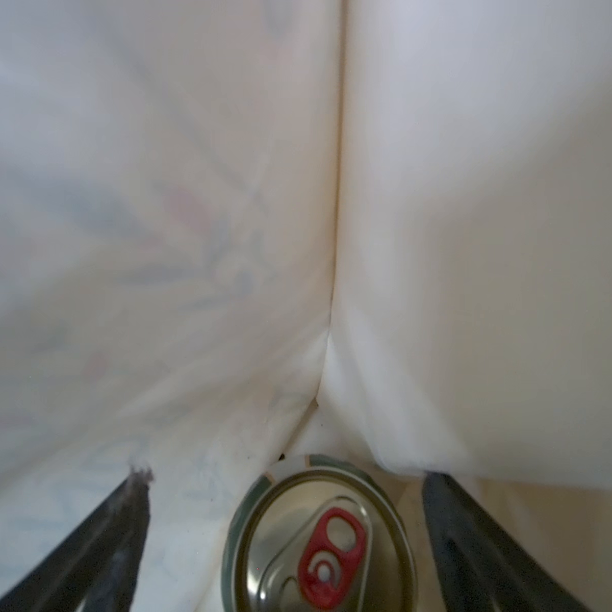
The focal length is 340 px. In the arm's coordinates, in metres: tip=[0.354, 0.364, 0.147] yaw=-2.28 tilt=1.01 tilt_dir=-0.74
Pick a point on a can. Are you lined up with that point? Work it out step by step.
Can: pixel (317, 546)
Where the gripper would land, going straight down: (282, 497)
Offset right in the image: about 0.011 m
Offset up in the image: about -0.013 m
Image right, in the arm's axes = (cos(yaw), sin(yaw)) = (cos(-2.28), sin(-2.28)) = (-0.651, -0.759)
Image up, in the arm's axes = (-sin(yaw), cos(yaw)) = (0.759, -0.651)
Move = offset right * image right + offset up * image up = 0.011 * (-0.651, -0.759) + (-0.013) * (0.759, -0.651) = (-0.017, 0.000) m
Goal = tip + move = (0.354, 0.364) + (-0.017, 0.000) = (0.337, 0.364) m
Distance to move = sqrt((-0.017)^2 + 0.000^2) = 0.017 m
Lined up (within 0.02 m)? 0.017 < 0.02, so yes
